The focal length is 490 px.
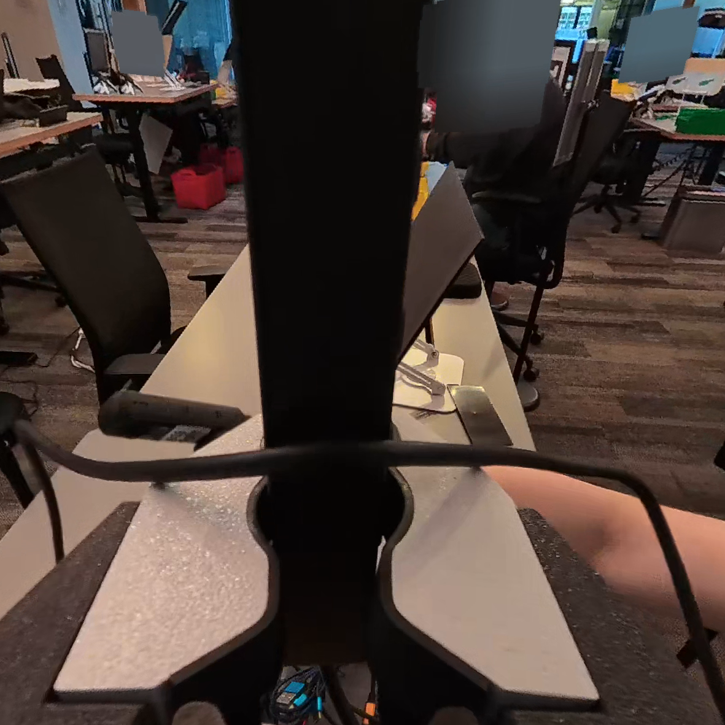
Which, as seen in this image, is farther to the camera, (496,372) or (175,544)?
(496,372)

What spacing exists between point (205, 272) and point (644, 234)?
390.6cm

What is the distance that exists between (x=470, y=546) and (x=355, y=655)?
4.6 centimetres

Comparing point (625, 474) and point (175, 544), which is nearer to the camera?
point (175, 544)

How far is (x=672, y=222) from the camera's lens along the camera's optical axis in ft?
13.232

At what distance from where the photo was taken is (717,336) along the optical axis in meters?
2.842

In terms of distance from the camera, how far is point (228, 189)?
522.4 centimetres

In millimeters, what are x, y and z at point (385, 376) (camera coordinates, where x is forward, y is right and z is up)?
(80, 3, -3)

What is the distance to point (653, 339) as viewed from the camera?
2.775 metres

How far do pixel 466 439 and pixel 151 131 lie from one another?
522.9 cm

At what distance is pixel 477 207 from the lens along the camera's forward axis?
2130mm

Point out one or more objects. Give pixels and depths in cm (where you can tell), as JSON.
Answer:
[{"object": "long black hub", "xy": [329, 180], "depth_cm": 6.7}, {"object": "black cable", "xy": [508, 454]}]

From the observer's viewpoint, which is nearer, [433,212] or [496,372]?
[433,212]

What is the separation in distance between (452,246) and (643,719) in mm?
736

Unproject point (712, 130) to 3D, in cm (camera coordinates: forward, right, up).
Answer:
(384.4, 233.3, 148.9)

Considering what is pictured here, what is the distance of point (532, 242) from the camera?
2130mm

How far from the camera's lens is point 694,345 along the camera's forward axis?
2.727 m

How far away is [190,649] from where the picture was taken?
2.35 inches
